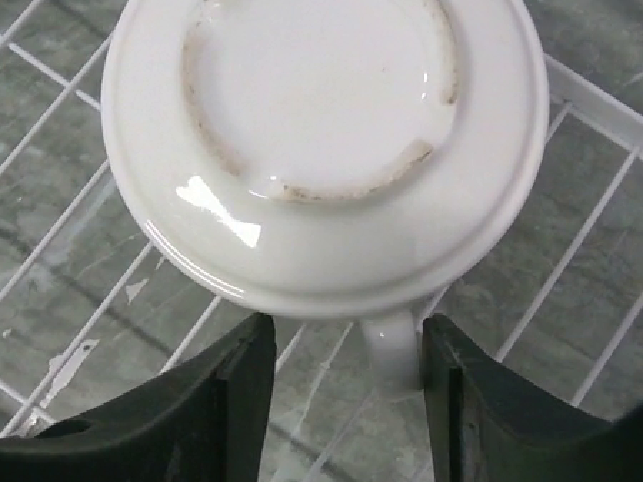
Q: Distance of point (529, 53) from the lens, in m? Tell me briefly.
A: Around 0.128 m.
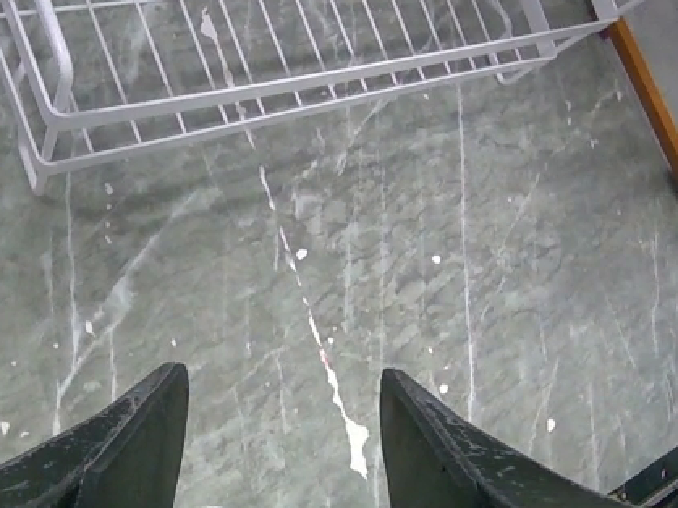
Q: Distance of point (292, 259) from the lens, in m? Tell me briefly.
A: Around 0.417 m.
